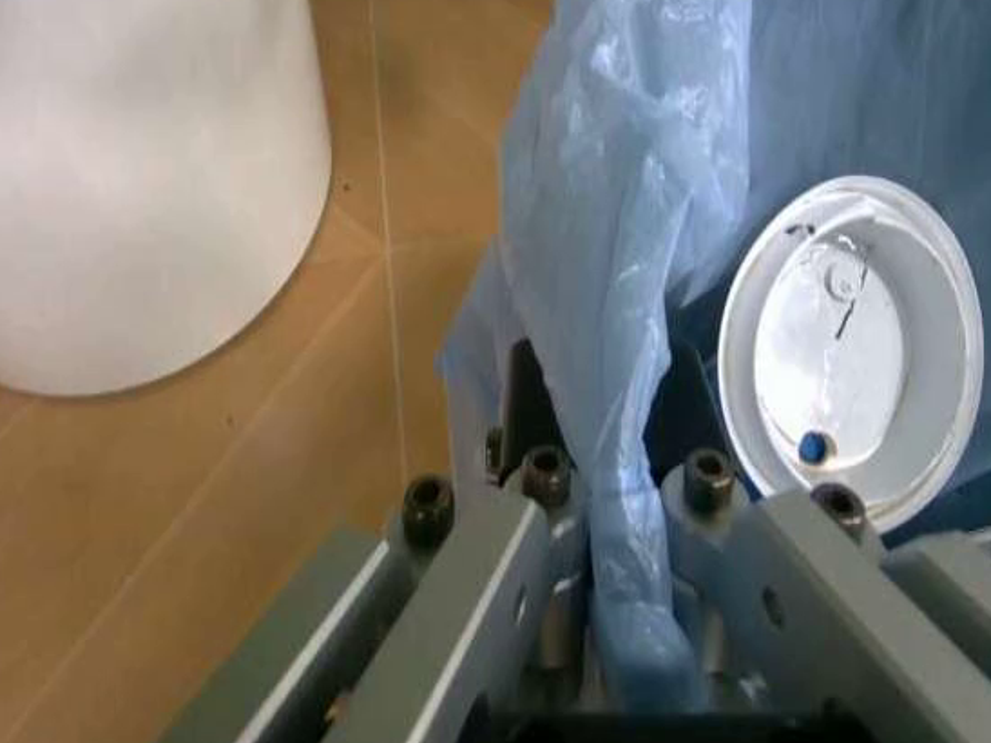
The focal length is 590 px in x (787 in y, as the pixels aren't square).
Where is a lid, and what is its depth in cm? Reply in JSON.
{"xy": [852, 328], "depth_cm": 19.8}
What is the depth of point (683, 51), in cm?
11.0
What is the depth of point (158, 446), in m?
0.443
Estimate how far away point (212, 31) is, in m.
0.336
